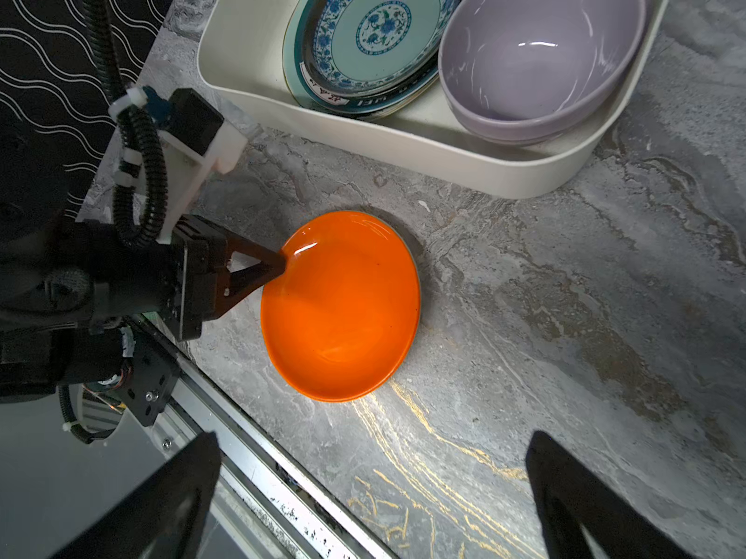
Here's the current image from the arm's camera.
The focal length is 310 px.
teleop check: sideways distance from claw to the orange plate at pixel (339, 309) in centimetres?
left: 2.7 cm
Along the line the hand is pointing, how far ahead of the fingertips does the orange plate at pixel (339, 309) lie in centimetres?
17.9 cm
